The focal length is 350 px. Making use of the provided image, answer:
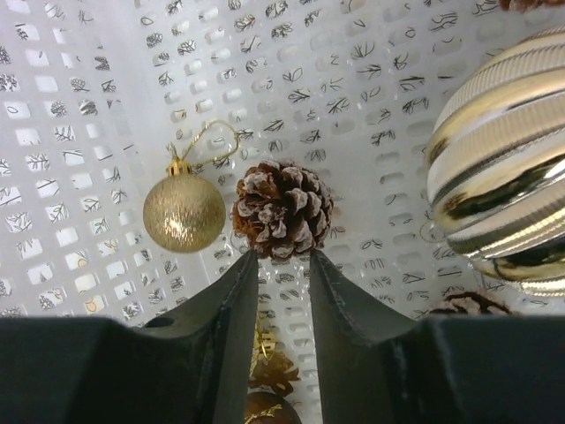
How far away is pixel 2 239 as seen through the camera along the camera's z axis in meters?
0.121

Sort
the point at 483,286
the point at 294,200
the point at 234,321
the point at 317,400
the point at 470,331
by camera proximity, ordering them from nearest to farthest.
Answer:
the point at 470,331 → the point at 234,321 → the point at 294,200 → the point at 483,286 → the point at 317,400

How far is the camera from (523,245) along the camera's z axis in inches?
3.66

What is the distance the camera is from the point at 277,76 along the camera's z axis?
164 millimetres

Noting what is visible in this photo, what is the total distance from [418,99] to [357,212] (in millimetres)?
57

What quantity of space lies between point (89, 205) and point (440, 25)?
168 mm

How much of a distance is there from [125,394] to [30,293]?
0.392 ft

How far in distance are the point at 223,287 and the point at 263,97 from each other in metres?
0.103

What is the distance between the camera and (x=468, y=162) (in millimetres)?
97

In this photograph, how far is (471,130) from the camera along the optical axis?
0.095 metres

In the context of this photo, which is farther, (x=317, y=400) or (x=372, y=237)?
(x=317, y=400)

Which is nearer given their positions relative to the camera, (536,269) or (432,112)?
(536,269)

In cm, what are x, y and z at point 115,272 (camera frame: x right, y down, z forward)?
(-7.8, 2.6, 15.7)

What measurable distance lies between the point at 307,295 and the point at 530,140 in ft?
0.426

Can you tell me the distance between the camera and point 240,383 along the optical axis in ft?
0.298

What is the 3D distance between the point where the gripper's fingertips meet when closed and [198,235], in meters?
0.040

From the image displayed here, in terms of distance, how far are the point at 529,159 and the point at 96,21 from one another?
209 millimetres

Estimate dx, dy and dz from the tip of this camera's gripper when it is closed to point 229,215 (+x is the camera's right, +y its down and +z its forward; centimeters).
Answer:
(-2.8, -1.9, 3.7)

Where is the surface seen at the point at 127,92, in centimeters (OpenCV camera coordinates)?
(-8.7, -6.8, 18.8)

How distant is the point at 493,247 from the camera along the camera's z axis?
100 millimetres

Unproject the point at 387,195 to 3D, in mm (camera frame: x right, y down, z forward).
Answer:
(48, -9, 163)

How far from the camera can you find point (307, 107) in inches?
6.43

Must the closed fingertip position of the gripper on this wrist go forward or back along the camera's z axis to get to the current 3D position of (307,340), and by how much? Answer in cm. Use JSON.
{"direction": "forward", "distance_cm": 4.3}

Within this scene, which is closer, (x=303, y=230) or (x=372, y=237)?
(x=303, y=230)

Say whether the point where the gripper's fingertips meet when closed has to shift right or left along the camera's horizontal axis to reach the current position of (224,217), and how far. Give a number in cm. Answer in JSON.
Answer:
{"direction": "left", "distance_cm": 2.8}

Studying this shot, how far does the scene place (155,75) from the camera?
18.1 cm

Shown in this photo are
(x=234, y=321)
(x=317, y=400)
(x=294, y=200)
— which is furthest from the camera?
(x=317, y=400)
